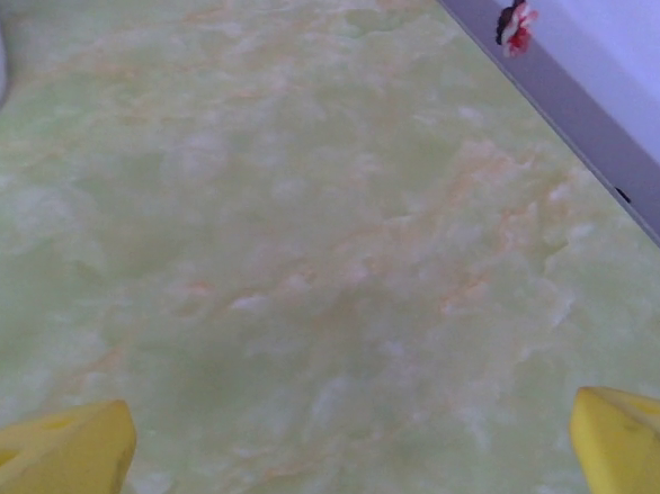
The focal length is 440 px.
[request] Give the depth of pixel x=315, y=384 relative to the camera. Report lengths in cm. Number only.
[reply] 18.3
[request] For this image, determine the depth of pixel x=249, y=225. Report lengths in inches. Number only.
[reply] 8.5
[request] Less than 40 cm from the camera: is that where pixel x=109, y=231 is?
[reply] Yes.
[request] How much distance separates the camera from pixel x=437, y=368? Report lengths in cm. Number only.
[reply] 19.0
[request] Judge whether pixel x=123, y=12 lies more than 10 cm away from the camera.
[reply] Yes.
